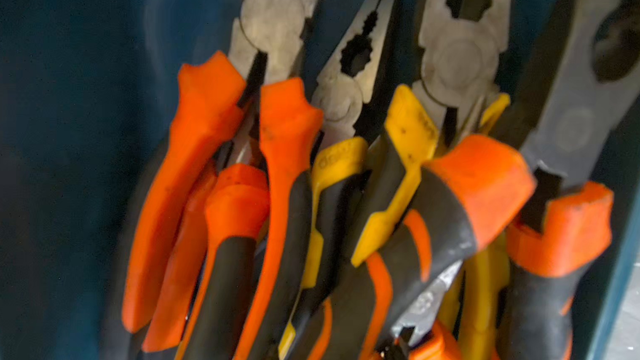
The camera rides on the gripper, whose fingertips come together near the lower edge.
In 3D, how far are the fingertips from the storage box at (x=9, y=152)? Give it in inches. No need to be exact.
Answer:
Around 4 in to the storage box at (x=9, y=152).
